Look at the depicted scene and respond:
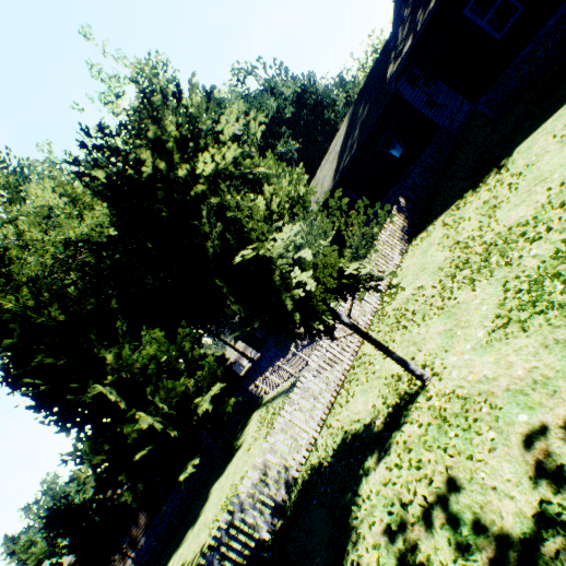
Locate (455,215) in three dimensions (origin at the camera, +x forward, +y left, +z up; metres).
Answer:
(11.11, -5.59, 2.16)

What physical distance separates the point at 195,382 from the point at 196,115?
2150 centimetres

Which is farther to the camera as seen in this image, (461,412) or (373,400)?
(373,400)

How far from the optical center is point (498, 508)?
151 inches

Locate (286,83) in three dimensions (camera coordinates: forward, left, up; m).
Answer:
(40.86, -0.57, 22.66)

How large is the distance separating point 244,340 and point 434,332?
4367 cm

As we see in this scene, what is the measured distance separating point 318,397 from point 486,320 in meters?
5.74

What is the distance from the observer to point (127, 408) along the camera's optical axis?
21316mm

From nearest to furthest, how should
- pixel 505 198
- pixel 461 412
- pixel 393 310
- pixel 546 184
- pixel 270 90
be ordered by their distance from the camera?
1. pixel 461 412
2. pixel 546 184
3. pixel 505 198
4. pixel 393 310
5. pixel 270 90

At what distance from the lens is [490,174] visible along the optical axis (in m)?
10.4

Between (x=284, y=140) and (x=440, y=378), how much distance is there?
104 feet

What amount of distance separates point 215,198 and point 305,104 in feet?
127

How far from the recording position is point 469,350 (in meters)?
5.80

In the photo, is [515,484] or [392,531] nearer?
[515,484]

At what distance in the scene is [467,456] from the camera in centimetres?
456

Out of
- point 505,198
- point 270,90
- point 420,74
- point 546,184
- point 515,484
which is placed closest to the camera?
point 515,484

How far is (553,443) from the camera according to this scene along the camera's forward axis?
12.2 feet

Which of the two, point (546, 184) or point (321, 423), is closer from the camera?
point (546, 184)

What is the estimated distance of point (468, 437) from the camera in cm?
464

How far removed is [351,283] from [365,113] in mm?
18527

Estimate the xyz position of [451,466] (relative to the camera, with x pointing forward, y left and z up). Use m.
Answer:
(4.72, -2.40, -2.60)

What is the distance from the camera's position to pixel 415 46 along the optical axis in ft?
44.7

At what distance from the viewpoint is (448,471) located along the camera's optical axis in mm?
4705
